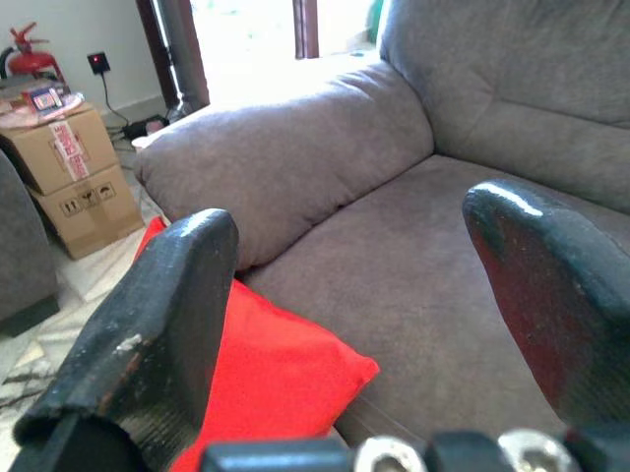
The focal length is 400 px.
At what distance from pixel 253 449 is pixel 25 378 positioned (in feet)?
3.771

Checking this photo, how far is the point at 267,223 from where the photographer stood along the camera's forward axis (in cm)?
56.8

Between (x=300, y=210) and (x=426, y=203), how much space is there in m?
0.214

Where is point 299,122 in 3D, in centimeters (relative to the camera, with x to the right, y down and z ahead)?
(-2.3, -17.2, 65.7)

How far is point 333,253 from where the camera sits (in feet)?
1.911

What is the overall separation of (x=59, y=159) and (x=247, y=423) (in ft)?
3.263

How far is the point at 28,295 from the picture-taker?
974 mm

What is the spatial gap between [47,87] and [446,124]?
39.96 inches

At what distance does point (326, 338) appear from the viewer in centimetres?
43.8

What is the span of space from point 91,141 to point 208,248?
125.1 cm

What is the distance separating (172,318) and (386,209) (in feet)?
1.982

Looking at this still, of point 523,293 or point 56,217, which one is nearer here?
point 523,293

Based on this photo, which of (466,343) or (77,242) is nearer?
(466,343)

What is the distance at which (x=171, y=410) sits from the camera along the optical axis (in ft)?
0.218

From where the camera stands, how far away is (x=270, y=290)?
563 mm

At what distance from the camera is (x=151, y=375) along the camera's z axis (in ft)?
0.198

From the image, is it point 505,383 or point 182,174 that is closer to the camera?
point 505,383

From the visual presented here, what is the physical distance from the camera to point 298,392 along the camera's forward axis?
42.2 cm

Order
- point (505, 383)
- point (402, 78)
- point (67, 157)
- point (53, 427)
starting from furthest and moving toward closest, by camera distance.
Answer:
point (67, 157) > point (402, 78) > point (505, 383) > point (53, 427)

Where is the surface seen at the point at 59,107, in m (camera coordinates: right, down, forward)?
(-0.689, -0.322, 1.076)

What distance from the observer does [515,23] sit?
0.691 m

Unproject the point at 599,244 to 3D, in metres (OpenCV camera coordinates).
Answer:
(0.047, 0.003, 0.065)

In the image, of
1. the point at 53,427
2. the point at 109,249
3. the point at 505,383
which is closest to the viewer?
the point at 53,427
